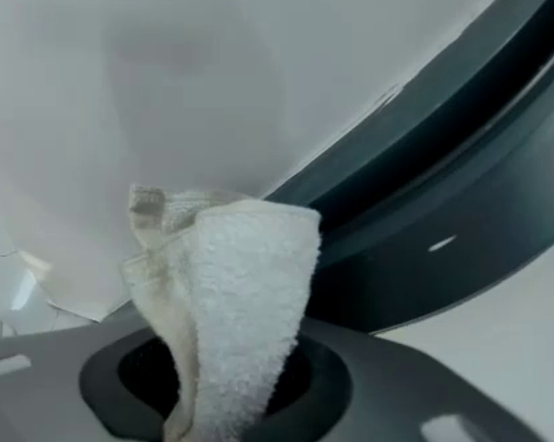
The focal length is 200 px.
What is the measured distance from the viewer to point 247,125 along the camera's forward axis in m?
0.10

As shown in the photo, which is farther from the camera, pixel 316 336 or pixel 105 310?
pixel 105 310

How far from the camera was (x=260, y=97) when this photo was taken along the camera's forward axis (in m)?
0.09

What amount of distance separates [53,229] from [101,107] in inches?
8.03

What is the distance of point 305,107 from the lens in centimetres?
9.5

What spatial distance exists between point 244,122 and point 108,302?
20.87 inches

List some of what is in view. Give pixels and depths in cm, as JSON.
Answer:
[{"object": "white cloth", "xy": [232, 310], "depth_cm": 6.1}]

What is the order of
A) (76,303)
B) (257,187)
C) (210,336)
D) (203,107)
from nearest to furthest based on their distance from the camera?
(210,336) < (203,107) < (257,187) < (76,303)

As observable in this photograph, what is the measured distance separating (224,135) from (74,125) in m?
0.10

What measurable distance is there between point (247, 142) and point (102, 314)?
763mm

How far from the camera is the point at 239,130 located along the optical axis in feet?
0.34

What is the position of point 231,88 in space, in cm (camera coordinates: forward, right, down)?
(8.4, -2.0, -6.5)

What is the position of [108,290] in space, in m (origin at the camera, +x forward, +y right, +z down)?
(0.294, -0.320, 0.146)

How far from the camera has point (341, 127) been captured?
0.10 m

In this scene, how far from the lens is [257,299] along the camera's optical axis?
0.06m

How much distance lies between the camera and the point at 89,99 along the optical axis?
0.07 m

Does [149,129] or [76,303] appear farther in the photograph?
[76,303]

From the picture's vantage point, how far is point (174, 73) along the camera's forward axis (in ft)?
0.24
